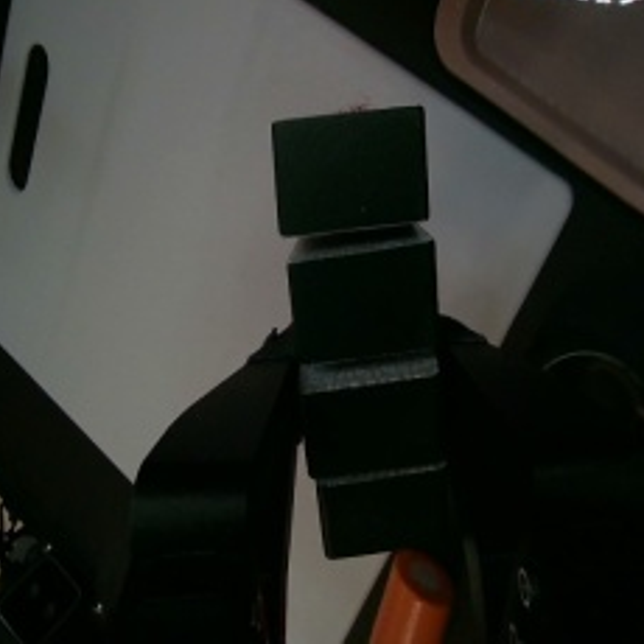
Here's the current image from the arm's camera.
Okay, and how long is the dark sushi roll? I'd put the dark sushi roll at 1.4 inches.
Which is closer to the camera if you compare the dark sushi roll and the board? The dark sushi roll is closer.
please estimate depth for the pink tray About 7.6 inches.
